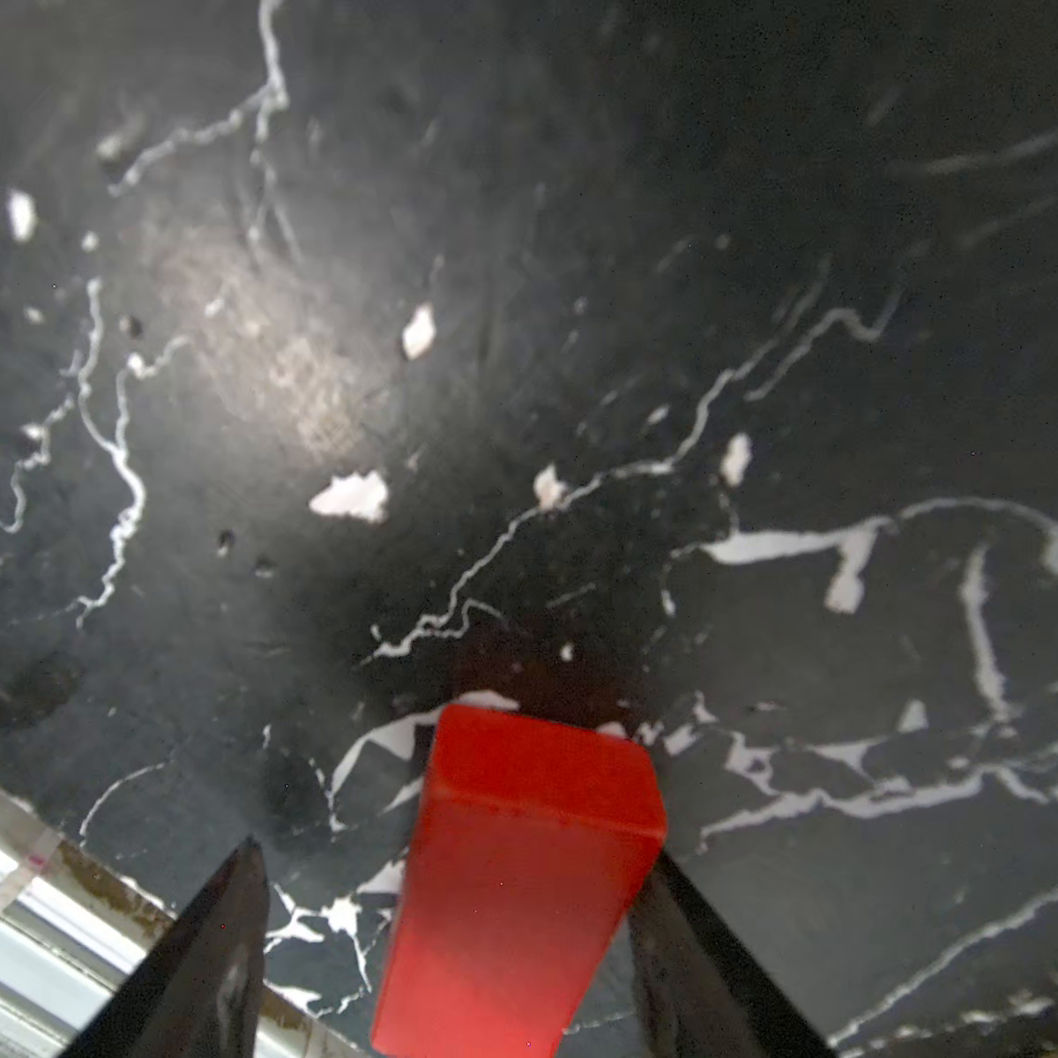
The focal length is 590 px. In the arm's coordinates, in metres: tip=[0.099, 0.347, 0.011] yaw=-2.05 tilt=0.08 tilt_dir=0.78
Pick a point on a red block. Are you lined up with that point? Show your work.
Red block: pixel (520, 870)
Going straight down, the gripper lands at: (453, 875)
Offset right in the image ≈ 0.010 m
Offset up in the image ≈ 0.018 m
Image right, in the arm's axes = (cos(yaw), sin(yaw)) = (cos(-2.05), sin(-2.05)) = (-0.461, -0.887)
Image up, in the arm's axes = (-sin(yaw), cos(yaw)) = (0.887, -0.461)
Move = offset right * image right + offset up * image up = 0.010 * (-0.461, -0.887) + 0.018 * (0.887, -0.461) = (0.011, -0.017) m
Target = tip + move = (0.099, 0.347) + (0.011, -0.017) = (0.110, 0.330) m
Length of the move = sqrt(0.011^2 + (-0.017)^2) = 0.02025 m
Lined up (within 0.02 m)? 0.02025 >= 0.02, so no
